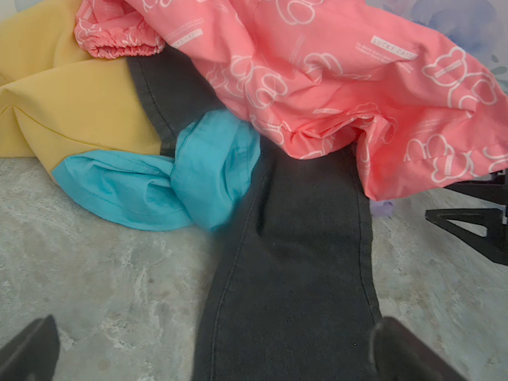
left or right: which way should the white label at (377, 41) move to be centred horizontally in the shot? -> left
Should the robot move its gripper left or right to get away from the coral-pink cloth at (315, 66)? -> left
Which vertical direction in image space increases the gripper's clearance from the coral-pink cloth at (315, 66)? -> down
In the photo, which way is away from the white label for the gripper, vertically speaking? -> down
